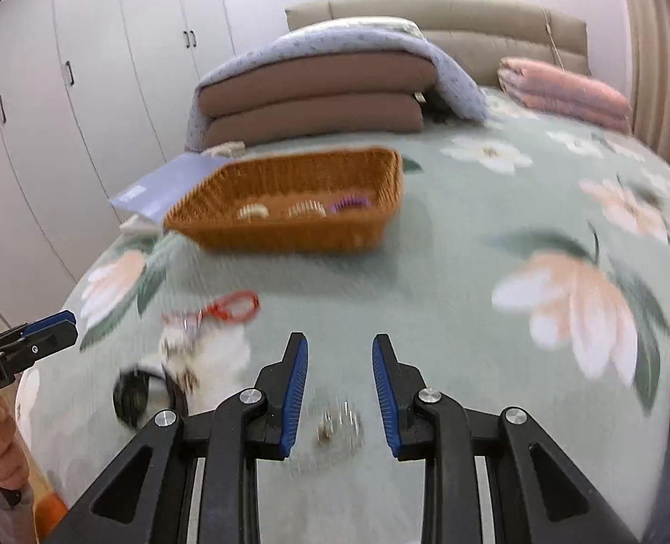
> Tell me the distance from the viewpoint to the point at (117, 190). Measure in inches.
about 38.8 in
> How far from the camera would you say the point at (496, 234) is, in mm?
about 297 mm
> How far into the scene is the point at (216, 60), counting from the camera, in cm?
about 140.2 cm
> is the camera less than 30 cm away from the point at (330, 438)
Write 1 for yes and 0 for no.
1
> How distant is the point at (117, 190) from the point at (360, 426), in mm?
about 1368 mm
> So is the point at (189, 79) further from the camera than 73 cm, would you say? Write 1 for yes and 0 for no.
1
